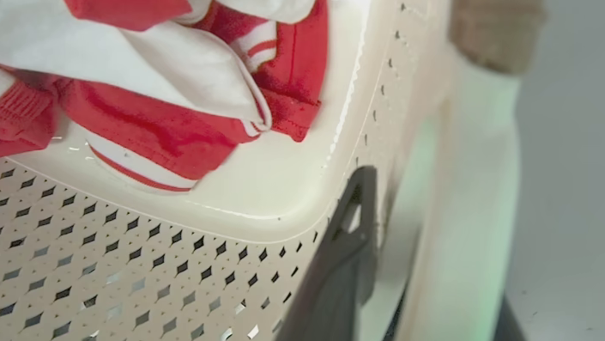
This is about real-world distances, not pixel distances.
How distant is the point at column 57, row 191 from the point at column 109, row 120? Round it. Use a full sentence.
The vector from the point at column 109, row 120 to the point at column 57, row 191 has a length of 8 cm.
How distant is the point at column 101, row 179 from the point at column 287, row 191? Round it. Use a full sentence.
The vector from the point at column 287, row 191 to the point at column 101, row 179 has a length of 11 cm.
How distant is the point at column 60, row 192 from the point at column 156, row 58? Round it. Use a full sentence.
The vector from the point at column 156, row 58 to the point at column 60, row 192 has a length of 13 cm.
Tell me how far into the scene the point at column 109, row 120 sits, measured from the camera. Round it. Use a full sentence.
The point at column 109, row 120 appears at a camera distance of 23 cm.
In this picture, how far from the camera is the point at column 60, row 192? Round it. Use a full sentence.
The estimated depth of the point at column 60, row 192 from the camera is 27 cm.
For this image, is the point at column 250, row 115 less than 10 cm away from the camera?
no
